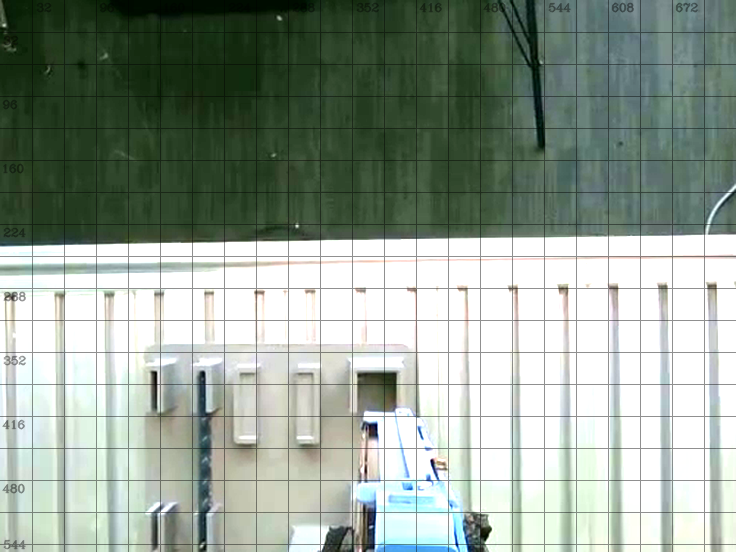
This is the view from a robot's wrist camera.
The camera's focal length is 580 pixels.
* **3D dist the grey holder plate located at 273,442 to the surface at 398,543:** 0.330 m
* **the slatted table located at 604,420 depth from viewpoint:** 0.452 m
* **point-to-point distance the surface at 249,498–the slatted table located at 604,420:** 0.284 m
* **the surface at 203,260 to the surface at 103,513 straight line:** 0.213 m
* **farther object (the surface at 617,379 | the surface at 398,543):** the surface at 617,379
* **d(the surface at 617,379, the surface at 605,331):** 0.039 m
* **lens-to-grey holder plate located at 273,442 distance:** 0.438 m
